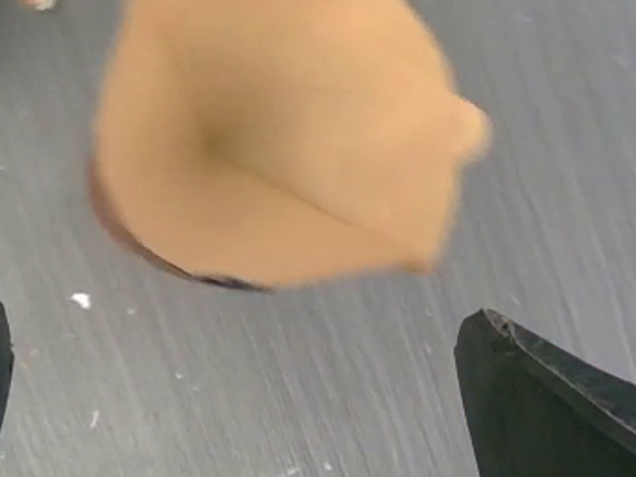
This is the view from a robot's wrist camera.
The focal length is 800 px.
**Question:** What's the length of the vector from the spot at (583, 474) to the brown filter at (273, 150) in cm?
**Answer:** around 17.3 centimeters

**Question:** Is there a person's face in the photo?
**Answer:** No, there isn't.

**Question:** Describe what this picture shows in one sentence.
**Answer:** A blurry tan, hollow item sits over a streaky grey surface with small white specks, and dark gripper fingers show at the edges.

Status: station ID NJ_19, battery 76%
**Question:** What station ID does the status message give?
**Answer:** The station ID is NJ_19.

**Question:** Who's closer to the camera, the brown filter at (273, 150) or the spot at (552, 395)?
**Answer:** the spot at (552, 395)

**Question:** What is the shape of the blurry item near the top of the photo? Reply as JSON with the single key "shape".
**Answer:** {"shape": "open cone"}

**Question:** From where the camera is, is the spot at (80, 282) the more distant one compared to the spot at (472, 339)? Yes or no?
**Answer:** yes

